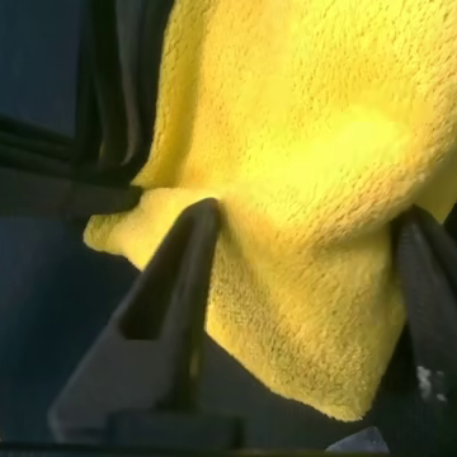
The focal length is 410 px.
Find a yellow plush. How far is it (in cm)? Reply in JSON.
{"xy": [334, 165], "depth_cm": 12.2}
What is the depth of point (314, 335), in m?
0.135
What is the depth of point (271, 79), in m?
0.149
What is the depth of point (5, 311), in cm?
27.9
